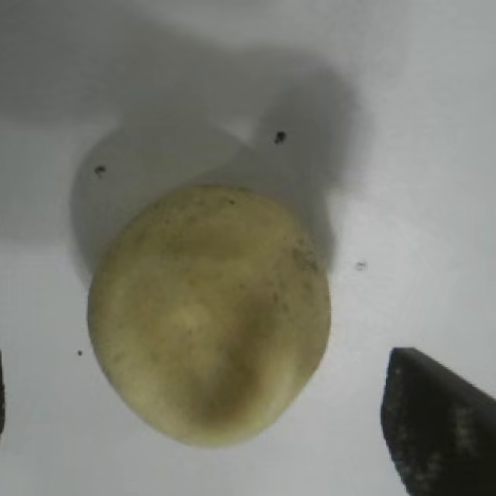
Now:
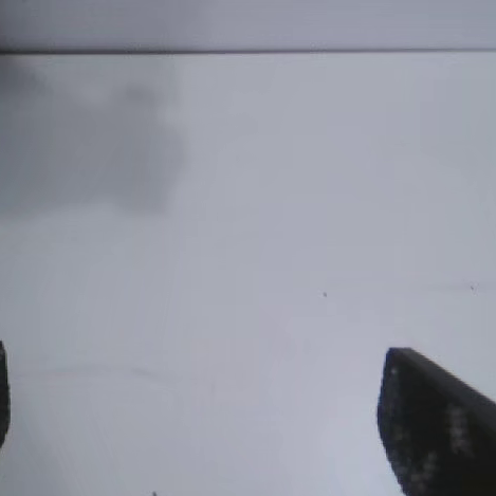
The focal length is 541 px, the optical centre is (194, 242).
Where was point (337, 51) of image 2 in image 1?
out of view
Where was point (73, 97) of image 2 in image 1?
out of view
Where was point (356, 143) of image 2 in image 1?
out of view
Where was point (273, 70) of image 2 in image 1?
out of view
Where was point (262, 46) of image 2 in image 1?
out of view
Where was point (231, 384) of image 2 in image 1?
out of view
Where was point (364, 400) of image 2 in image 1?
out of view
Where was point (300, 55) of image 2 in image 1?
out of view
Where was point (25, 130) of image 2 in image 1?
out of view
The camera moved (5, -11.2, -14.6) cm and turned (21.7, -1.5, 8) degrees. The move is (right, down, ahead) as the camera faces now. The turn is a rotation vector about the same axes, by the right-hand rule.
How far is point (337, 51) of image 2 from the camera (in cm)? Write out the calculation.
Match in image 1: out of view, so can't triangulate
Depth by eye: about 28.3 cm
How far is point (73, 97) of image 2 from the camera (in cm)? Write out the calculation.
Match in image 1: out of view, so can't triangulate
Depth by eye: about 28.1 cm
